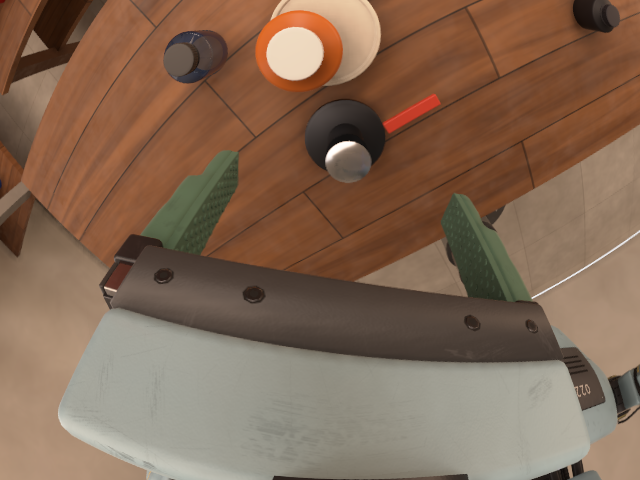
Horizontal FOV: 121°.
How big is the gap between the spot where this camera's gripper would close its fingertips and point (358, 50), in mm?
233

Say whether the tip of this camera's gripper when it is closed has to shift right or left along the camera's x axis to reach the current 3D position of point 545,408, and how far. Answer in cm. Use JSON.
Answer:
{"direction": "right", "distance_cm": 3.5}

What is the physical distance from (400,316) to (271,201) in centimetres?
46.7

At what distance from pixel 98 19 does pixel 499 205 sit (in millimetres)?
770

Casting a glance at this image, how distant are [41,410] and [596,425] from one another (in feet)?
7.241

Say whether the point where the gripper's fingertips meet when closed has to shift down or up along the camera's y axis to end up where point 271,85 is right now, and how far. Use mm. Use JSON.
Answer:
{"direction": "up", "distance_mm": 192}

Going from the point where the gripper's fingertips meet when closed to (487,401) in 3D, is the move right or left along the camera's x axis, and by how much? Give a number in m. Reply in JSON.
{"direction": "right", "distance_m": 0.019}

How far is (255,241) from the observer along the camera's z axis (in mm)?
568

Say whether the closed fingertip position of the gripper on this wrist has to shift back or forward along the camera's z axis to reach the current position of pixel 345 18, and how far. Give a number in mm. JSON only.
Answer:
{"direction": "forward", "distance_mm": 117}

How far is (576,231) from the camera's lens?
148.2cm

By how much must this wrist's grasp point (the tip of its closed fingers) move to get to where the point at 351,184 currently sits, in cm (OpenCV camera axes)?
(3.8, -6.4, 33.6)

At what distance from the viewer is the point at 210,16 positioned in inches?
12.53

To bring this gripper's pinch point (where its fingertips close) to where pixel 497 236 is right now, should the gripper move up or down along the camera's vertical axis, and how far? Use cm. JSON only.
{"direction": "down", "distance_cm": 2.5}

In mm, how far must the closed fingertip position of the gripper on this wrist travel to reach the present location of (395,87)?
315

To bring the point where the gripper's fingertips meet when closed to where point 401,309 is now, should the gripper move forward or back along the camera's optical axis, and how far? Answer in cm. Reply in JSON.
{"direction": "back", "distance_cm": 8.6}

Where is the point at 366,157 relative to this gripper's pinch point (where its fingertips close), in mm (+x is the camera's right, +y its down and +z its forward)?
(43, -73, 203)

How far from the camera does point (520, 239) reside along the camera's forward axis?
5.059 feet

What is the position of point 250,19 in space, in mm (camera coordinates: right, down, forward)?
(-94, -298, 325)

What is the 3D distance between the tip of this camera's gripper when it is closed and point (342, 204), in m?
0.364

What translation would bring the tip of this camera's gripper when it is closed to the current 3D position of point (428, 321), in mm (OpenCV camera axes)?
(11, 45, -87)
